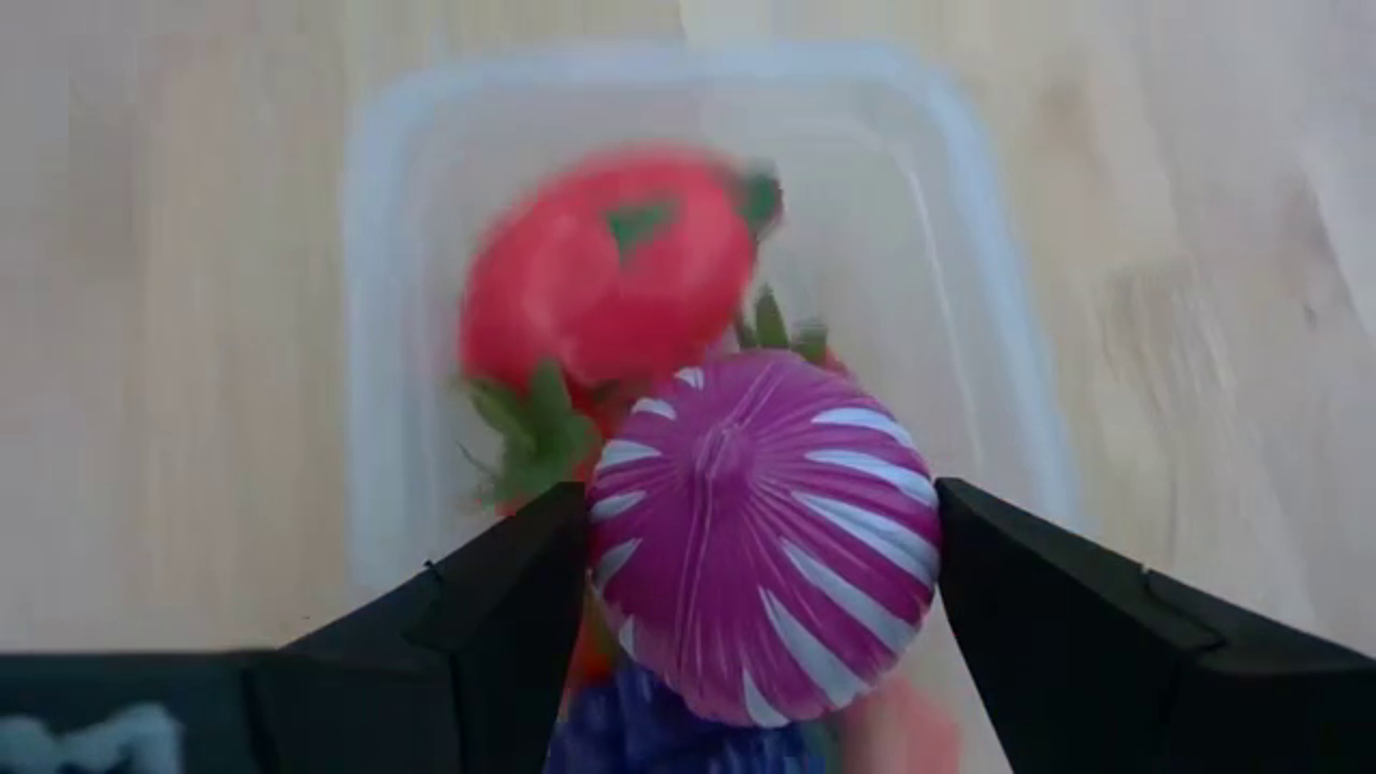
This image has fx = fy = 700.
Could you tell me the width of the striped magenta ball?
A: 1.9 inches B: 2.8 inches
A
